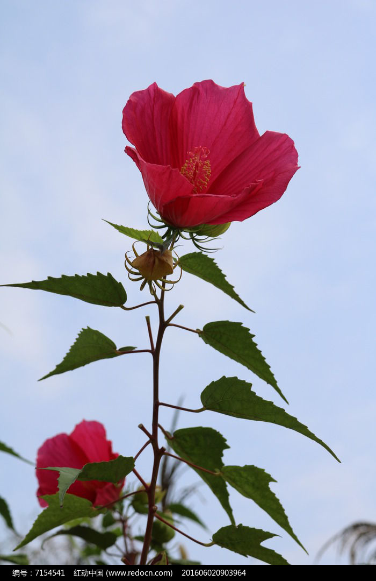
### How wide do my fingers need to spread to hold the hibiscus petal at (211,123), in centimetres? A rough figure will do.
7 centimetres wide.

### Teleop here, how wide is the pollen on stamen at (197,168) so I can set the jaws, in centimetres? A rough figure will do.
Roughly 2 centimetres.

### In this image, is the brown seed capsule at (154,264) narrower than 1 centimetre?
no

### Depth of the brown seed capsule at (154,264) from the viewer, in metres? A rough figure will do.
About 0.65 metres from the camera.

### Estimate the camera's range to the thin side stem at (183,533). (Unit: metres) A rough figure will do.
The camera is 0.70 metres from the thin side stem at (183,533).

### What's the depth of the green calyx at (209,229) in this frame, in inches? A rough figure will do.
27 inches from the camera.

